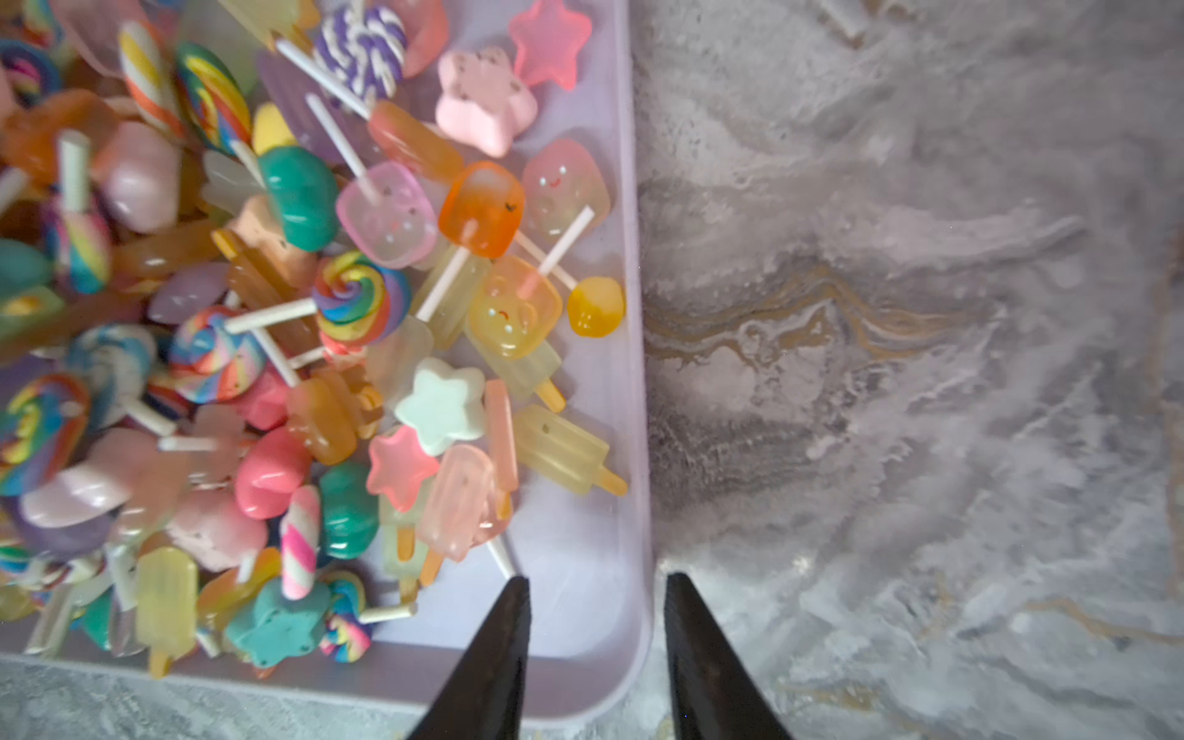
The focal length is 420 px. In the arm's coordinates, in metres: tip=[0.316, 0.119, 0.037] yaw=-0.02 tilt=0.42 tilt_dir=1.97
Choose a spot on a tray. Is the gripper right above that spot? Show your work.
Tray: pixel (577, 541)
Where the gripper would land: (610, 544)
Gap right in the image: about -0.009 m
Gap up in the image: about 0.000 m
Image right, in the arm's axes = (cos(yaw), sin(yaw)) = (cos(-0.02), sin(-0.02)) = (1.000, -0.020)
Image up, in the arm's axes = (-sin(yaw), cos(yaw)) = (0.020, 1.000)
Move = gap right * image right + gap up * image up = -0.009 * (1.000, -0.020) + 0.000 * (0.020, 1.000) = (-0.009, 0.000) m
Target = tip + move = (0.316, 0.119) + (-0.009, 0.000) = (0.307, 0.119) m
Distance to move = sqrt((-0.009)^2 + 0.000^2) = 0.009 m
Lined up (within 0.02 m)? 0.009 < 0.02, so yes
